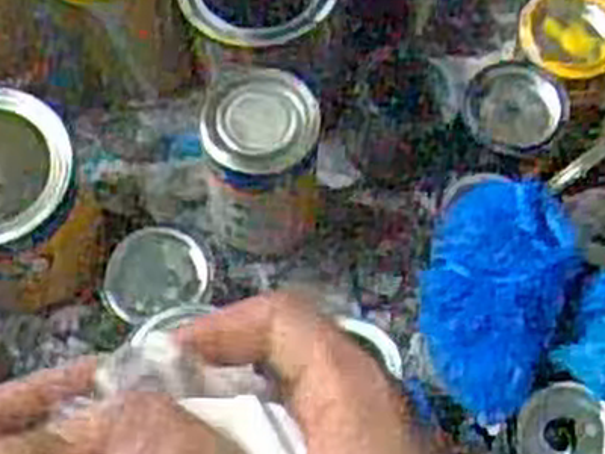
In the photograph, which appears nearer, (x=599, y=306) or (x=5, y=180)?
(x=599, y=306)

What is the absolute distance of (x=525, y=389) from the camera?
2.332ft

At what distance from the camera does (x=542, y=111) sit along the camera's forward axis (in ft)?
2.664

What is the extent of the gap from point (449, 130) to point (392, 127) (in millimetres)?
40

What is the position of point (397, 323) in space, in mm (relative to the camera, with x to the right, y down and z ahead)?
(65, 66, 820)

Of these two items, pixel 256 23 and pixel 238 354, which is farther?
pixel 256 23

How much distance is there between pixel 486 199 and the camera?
724 millimetres

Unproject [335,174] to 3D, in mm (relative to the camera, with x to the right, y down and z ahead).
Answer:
(23, -36, 834)

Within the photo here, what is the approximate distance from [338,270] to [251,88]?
160mm

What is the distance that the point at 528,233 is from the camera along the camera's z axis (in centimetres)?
72.1

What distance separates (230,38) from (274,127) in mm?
75

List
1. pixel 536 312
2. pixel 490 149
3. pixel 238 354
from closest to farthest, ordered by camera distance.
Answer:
pixel 238 354
pixel 536 312
pixel 490 149

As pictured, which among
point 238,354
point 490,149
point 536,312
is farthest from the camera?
point 490,149

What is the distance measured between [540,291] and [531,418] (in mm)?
84

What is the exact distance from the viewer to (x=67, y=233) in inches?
32.55

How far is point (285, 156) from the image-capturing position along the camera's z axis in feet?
2.395

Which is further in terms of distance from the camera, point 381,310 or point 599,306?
point 381,310

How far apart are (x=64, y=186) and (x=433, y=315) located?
23.7 cm

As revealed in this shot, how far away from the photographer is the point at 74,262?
828 mm

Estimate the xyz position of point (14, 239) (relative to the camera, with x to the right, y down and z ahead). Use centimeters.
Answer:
(-17.6, 0.8, 74.6)

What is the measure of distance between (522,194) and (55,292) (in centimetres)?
32.7

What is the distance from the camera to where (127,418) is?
331mm

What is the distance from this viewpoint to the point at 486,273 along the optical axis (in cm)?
70.8
